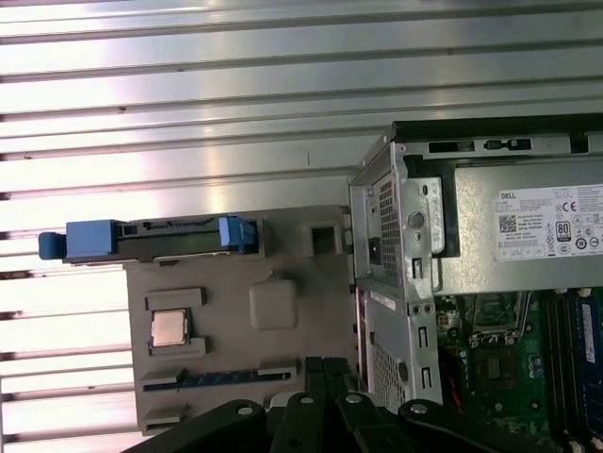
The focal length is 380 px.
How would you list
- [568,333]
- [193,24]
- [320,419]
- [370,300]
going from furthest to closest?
[193,24] → [568,333] → [370,300] → [320,419]

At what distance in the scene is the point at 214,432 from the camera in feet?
0.315

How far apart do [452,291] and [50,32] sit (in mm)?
455

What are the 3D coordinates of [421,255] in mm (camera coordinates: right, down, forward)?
(68, 14, 208)

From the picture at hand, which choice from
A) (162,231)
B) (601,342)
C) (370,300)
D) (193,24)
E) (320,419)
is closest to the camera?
(320,419)

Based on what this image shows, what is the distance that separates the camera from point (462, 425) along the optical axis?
0.101 meters

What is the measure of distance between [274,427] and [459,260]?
157 mm

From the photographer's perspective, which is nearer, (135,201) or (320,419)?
(320,419)

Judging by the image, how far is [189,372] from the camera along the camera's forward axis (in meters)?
0.363

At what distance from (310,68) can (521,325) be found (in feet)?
1.079

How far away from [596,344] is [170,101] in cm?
47.1

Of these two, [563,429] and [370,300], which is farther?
[563,429]

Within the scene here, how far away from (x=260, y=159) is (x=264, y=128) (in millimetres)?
32

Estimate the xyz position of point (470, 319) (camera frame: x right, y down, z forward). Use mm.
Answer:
(166, 86, 361)

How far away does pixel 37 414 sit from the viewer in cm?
36.7

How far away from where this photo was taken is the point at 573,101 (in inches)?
15.50

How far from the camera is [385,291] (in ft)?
0.855

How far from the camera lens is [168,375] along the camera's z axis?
348 mm

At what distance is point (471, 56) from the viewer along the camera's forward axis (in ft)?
1.287

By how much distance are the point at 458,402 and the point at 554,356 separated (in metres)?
0.211

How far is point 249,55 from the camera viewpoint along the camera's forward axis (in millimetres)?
386

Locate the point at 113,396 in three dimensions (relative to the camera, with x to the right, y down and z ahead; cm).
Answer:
(-18.5, 16.5, 36.9)

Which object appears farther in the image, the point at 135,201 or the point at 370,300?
the point at 135,201
